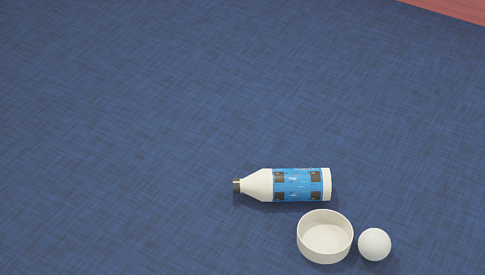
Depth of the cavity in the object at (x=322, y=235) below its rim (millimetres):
30 mm
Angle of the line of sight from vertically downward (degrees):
45 deg
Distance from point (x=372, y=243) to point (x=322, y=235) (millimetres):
104 mm
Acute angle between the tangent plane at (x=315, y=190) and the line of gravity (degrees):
27 deg
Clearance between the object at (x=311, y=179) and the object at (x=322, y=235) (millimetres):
30 mm
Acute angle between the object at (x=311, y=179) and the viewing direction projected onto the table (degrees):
88 deg
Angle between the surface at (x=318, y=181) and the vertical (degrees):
59 deg
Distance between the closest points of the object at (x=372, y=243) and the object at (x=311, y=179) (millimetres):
96 mm
